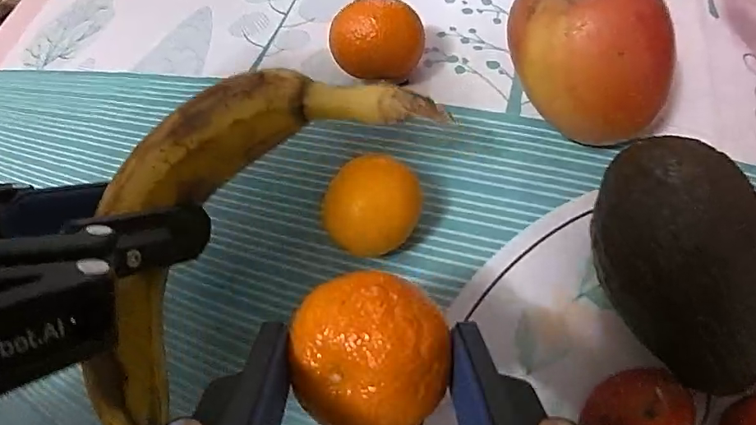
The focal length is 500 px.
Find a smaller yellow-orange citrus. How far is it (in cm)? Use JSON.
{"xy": [373, 196], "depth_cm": 16.0}
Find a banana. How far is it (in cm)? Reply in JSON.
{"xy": [241, 118], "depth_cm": 15.5}
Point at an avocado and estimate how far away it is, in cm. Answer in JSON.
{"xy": [679, 226], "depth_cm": 11.5}
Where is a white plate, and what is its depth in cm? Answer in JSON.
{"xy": [537, 304], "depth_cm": 16.0}
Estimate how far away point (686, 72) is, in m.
0.187
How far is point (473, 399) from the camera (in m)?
0.090
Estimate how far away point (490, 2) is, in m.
0.230
